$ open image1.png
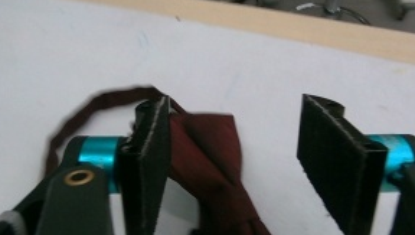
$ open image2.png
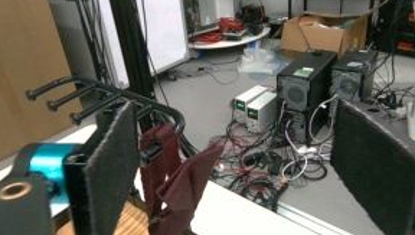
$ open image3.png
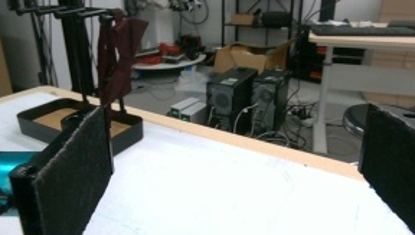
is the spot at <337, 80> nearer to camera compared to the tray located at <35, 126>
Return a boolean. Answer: False
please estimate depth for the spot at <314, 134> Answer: About 176.4 centimeters.
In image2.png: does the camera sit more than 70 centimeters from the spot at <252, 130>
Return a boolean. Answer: True
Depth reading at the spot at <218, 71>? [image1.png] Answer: About 21.9 centimeters.
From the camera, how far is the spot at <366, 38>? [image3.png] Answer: About 130.8 centimeters.
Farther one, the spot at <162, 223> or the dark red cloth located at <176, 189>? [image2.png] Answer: The spot at <162, 223>.
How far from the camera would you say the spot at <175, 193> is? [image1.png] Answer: About 15.9 centimeters.
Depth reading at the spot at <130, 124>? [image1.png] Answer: About 19.1 centimeters.
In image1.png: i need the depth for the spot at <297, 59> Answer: About 22.3 centimeters.
